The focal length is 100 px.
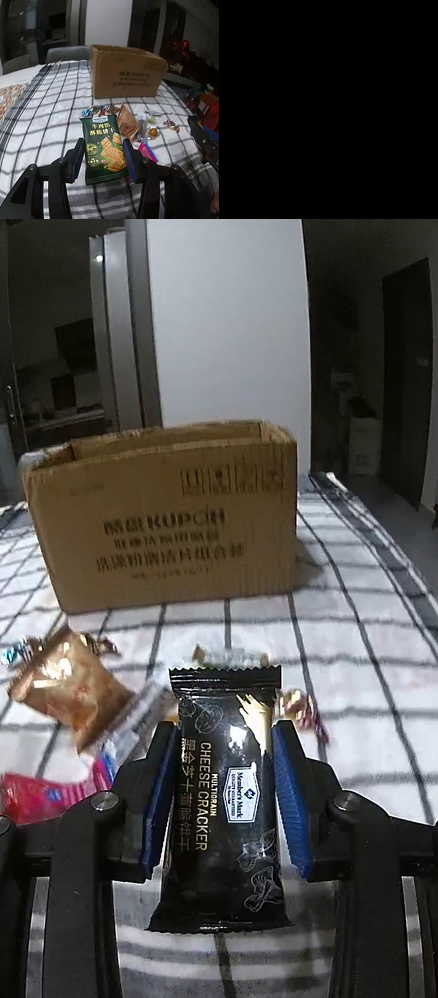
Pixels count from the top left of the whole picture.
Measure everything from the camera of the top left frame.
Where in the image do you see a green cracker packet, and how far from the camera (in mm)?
(103, 148), 110 mm

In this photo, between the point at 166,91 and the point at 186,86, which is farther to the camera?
the point at 186,86

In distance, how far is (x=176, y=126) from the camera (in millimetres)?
261

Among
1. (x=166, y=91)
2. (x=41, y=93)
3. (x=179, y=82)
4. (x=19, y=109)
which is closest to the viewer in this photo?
(x=19, y=109)

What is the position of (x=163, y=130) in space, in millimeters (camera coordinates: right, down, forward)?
(153, 56, 258)

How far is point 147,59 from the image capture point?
0.858 feet

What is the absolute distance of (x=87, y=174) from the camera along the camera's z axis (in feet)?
0.300

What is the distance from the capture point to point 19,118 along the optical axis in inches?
8.85

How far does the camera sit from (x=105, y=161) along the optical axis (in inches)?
4.00

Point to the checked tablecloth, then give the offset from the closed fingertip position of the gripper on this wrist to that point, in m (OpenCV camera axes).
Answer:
(41, 118), offset (-0.181, -0.019, 0.113)

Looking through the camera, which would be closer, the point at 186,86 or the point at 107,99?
the point at 107,99

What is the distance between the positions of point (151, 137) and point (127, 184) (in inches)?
5.01

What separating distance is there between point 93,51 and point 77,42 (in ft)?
4.351

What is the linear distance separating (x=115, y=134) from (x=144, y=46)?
351.7 cm

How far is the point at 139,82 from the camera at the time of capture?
315 millimetres

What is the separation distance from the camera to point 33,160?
0.153m

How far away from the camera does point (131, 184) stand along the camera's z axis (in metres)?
0.149

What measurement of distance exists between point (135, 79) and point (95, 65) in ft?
0.415

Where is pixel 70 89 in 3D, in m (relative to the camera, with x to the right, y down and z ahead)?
(-0.142, -0.074, 0.357)
